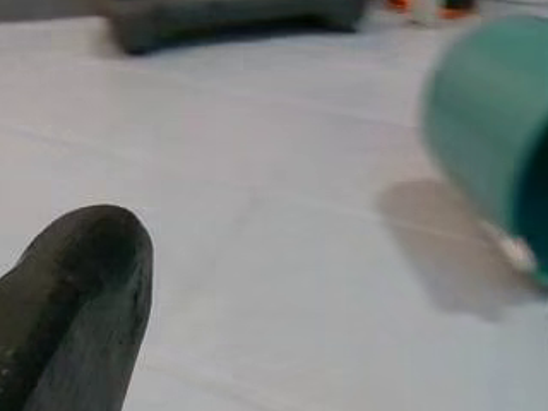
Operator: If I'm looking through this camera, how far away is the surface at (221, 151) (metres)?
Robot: 0.354 metres, roughly.
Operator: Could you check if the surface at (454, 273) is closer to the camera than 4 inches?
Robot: no
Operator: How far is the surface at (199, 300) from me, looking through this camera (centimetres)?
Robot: The surface at (199, 300) sits about 24.2 centimetres away.
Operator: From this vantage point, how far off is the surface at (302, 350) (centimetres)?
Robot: 21.8 centimetres, roughly.
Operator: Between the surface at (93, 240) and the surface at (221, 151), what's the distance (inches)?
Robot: Around 10.6 inches, point to point.
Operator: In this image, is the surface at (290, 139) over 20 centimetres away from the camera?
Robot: yes
